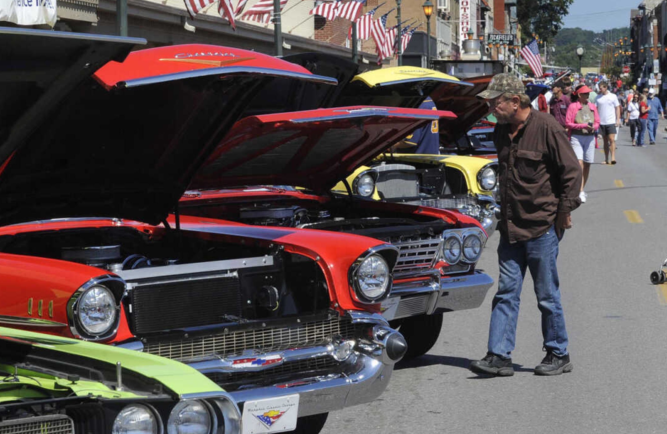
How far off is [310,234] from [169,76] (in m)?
1.34

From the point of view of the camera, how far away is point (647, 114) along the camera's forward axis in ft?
127

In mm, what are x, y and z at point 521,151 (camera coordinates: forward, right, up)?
(7990, 1247, 434)

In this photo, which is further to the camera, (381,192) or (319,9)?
(319,9)

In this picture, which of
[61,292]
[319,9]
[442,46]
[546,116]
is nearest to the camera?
[61,292]

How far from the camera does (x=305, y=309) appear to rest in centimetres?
633

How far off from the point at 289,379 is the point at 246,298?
642mm

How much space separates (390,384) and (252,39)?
90.4 feet

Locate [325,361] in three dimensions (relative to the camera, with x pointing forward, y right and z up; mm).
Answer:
(5852, -37, -708)

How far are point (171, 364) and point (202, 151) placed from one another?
7.94 ft

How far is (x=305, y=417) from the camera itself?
6228mm

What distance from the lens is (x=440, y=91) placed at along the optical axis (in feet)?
44.3

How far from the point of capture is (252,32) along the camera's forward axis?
32.6 metres

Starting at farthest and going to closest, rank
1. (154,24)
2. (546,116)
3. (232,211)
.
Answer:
(154,24) → (232,211) → (546,116)

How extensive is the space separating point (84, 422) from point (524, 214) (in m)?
4.69

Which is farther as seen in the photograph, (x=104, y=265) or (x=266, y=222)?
(x=266, y=222)

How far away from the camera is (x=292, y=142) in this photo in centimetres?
865

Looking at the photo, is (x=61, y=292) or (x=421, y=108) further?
(x=421, y=108)

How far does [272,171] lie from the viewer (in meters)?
9.01

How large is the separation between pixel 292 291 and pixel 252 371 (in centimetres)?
88

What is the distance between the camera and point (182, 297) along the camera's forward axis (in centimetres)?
577

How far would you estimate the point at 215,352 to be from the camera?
5589 mm

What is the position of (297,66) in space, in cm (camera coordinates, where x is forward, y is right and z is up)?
(679, -21, 86)
